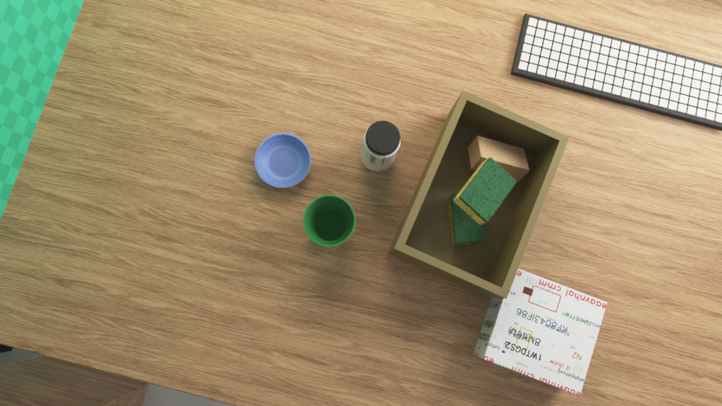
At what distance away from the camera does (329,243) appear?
0.94 m

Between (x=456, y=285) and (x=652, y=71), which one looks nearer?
(x=456, y=285)

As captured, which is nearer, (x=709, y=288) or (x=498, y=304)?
(x=498, y=304)

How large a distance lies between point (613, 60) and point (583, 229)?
0.34 metres

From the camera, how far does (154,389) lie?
5.937ft

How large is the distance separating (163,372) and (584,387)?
756 mm

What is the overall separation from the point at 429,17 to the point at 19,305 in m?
0.94

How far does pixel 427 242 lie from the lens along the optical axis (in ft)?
3.29

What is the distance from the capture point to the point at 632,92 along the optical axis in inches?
41.57

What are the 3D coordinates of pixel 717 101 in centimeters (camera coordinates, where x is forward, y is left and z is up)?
(106.4, -70.4, 20.1)

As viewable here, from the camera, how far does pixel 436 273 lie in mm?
969

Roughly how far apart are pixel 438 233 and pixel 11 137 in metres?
0.78

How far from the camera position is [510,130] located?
3.184ft

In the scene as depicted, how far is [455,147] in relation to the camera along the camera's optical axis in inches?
40.81

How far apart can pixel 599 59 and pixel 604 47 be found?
0.03 metres

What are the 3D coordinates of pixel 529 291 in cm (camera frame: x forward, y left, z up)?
(92.9, -29.1, -15.2)

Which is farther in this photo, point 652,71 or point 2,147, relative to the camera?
point 652,71

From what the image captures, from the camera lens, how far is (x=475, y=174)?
0.92 m

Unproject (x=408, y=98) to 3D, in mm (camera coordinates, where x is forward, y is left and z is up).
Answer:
(1052, -92, 204)

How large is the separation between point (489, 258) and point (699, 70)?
1.871ft

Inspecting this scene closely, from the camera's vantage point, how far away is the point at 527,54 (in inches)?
41.70
